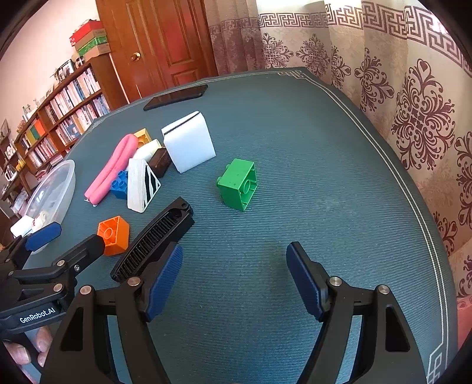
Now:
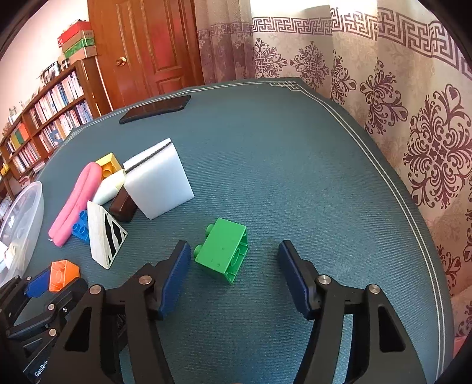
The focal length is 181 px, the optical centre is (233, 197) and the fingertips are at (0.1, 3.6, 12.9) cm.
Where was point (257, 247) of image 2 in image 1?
[265, 186]
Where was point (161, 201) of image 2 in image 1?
[191, 157]
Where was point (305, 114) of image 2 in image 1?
[307, 97]
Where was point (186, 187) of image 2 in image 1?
[210, 147]
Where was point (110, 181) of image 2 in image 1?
[144, 149]
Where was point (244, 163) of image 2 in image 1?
[255, 132]
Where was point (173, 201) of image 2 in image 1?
[200, 158]
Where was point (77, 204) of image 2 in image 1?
[115, 166]
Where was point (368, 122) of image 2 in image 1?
[362, 101]
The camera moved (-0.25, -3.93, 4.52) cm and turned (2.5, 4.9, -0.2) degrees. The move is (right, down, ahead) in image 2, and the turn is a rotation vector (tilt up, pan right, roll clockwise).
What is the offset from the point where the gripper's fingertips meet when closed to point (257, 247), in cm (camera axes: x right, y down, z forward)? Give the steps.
Match in image 1: (265, 186)
Lens distortion: small
Without the rotation = (265, 186) rotated by (-2.5, -4.9, 0.2) degrees = (249, 194)
Parallax in y = 194 - 247 = -53 px
Pixels from centre = 194 - 197 = -3 px
Depth = (focal length · move down - pixels from centre · move ahead) / parallax = (181 · (-3.93) - (-3) · 4.52) / (-53) = (-711.33 - (-13.56)) / (-53) = -697.77 / (-53) = 13.2 cm
Right of the camera ≈ 1.9 cm
Down from the camera ≈ 3.8 cm
Offset = (right, down, depth) - fingertips = (1.9, 3.8, 13.2) - (0.1, 3.6, 12.9) = (1.8, 0.2, 0.3) cm
Would closing now pinch that exact spot? yes
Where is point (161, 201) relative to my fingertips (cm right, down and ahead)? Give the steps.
Match in image 1: (191, 157)
Lens distortion: small
Without the rotation = (191, 157) rotated by (-2.5, -4.9, 0.2) degrees = (175, 164)
Parallax in y = 164 - 201 = -37 px
Pixels from centre = 164 - 197 = -33 px
Depth = (focal length · move down - pixels from centre · move ahead) / parallax = (181 · (-3.93) - (-33) · 4.52) / (-37) = (-711.33 - (-149.16)) / (-37) = -562.17 / (-37) = 15.2 cm
Right of the camera ≈ -6.3 cm
Down from the camera ≈ 0.3 cm
Offset = (right, down, depth) - fingertips = (-6.3, 0.3, 15.2) - (0.1, 3.6, 12.9) = (-6.4, -3.3, 2.3) cm
Would closing now pinch that exact spot? no
